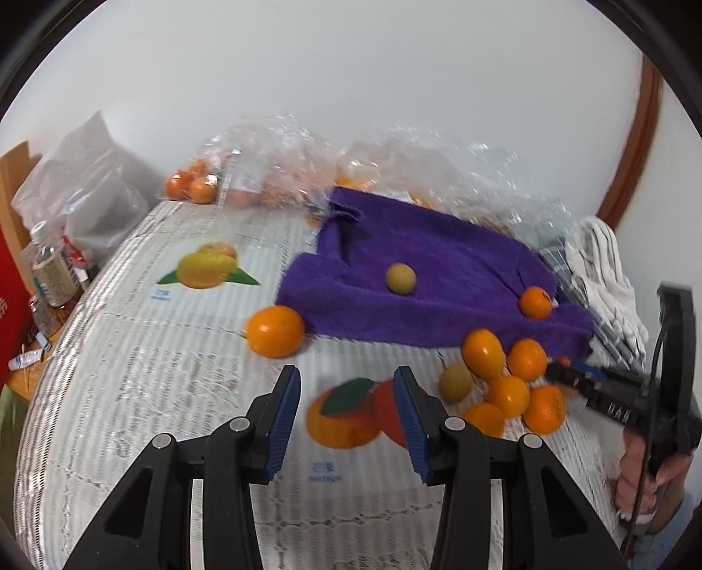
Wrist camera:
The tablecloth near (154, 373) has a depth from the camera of 13.1 centimetres.
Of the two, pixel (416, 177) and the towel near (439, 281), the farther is pixel (416, 177).
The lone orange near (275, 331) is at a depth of 15.3 centimetres.
